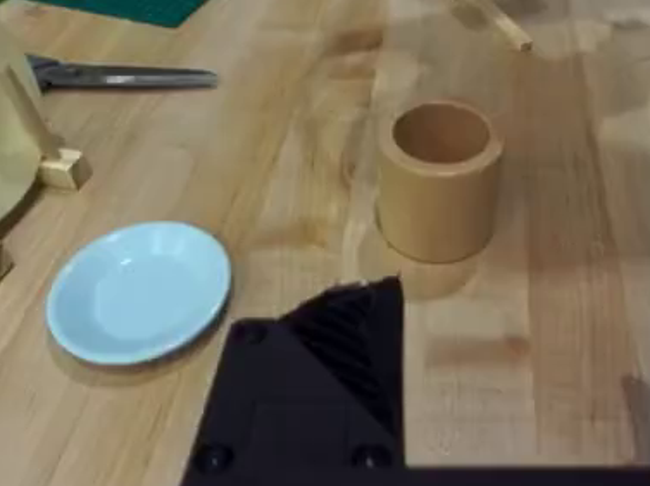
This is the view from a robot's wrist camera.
[request] Estimate the camera's range to the fork seen at (488,9). A rough figure will do.
[reply] About 0.46 m from the camera.
[request] Can you estimate how wide the container seen at (138,286) actually is? A rough figure will do.
[reply] Best guess: 0.08 m.
[request] If I drew a straight line from the container seen at (138,286) to the fork seen at (488,9), how long would it be? A rough figure will do.
[reply] approx 0.32 m
